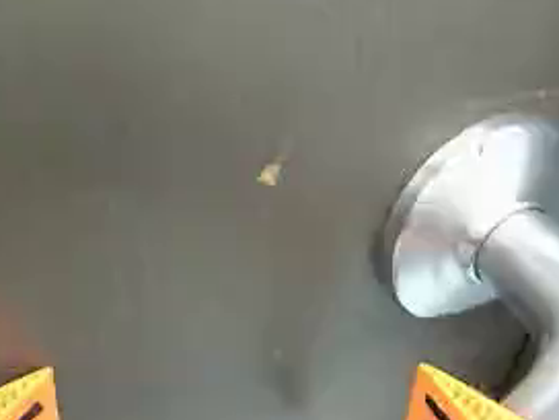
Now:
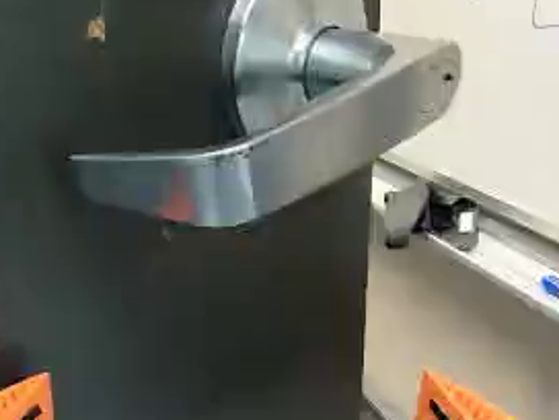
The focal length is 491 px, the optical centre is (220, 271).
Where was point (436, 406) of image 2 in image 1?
on the gripper
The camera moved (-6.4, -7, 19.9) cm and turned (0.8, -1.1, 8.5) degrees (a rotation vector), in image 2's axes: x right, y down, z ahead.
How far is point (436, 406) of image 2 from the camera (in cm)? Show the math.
Match in image 1: it moves with the camera, so can't triangulate
Depth: about 16.9 cm
